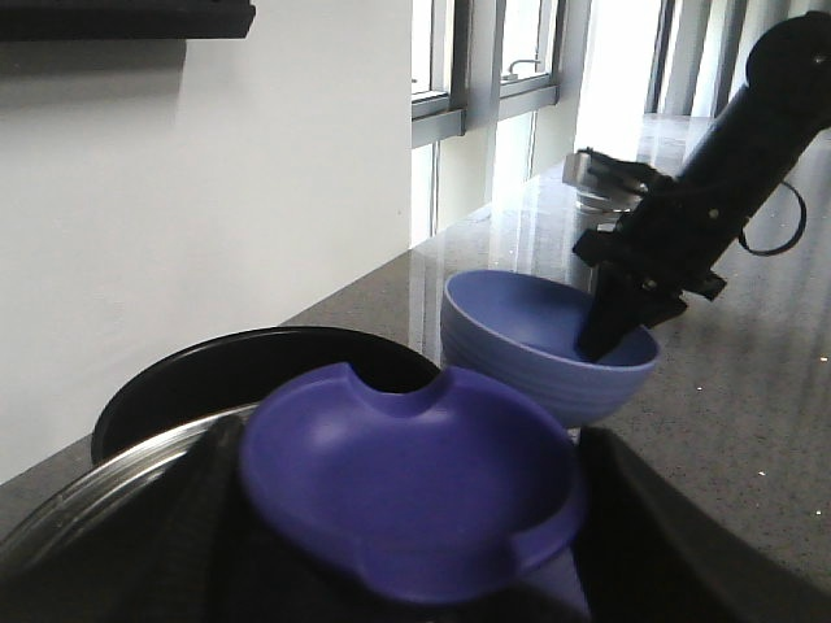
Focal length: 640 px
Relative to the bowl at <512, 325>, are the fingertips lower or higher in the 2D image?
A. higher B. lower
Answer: B. lower
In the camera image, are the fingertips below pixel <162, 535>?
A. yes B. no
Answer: B. no
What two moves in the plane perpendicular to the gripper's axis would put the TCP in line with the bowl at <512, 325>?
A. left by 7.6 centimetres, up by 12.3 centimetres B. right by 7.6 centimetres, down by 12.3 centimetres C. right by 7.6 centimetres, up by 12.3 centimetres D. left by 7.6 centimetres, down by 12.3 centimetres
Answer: B. right by 7.6 centimetres, down by 12.3 centimetres
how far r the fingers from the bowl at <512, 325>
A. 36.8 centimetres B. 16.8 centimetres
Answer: A. 36.8 centimetres
